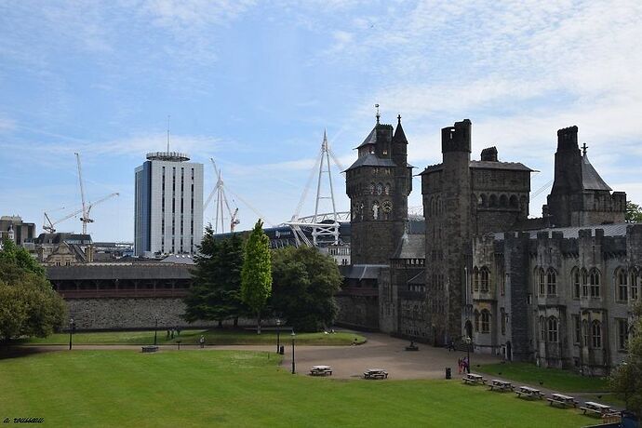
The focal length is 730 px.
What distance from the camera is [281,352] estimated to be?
6562 cm

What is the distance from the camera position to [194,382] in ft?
160

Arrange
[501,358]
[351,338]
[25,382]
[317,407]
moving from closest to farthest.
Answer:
[317,407] → [25,382] → [501,358] → [351,338]

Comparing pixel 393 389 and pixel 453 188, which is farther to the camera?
pixel 453 188

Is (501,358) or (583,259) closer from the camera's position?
(583,259)

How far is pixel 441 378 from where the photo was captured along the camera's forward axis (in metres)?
52.7

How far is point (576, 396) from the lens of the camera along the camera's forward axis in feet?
148

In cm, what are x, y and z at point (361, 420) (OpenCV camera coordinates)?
(209, 1066, 3769)

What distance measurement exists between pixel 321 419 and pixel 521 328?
3029 centimetres

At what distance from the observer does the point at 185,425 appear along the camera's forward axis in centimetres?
3625

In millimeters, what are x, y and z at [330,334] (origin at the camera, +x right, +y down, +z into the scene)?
(1053, 12988, 78500)

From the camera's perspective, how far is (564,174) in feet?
257

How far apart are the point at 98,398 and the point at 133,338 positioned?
35.1 m

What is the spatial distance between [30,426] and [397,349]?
1694 inches

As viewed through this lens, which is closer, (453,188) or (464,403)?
(464,403)

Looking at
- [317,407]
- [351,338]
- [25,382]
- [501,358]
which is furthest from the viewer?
[351,338]

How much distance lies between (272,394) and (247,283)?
33765 mm

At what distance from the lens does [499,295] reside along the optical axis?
66438 mm

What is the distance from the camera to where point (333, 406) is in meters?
41.3

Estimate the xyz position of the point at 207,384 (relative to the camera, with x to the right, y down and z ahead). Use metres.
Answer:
(-7.51, 11.25, 47.97)

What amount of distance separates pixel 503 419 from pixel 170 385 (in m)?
21.6

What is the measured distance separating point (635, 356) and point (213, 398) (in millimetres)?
23324

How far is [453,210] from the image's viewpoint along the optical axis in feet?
243
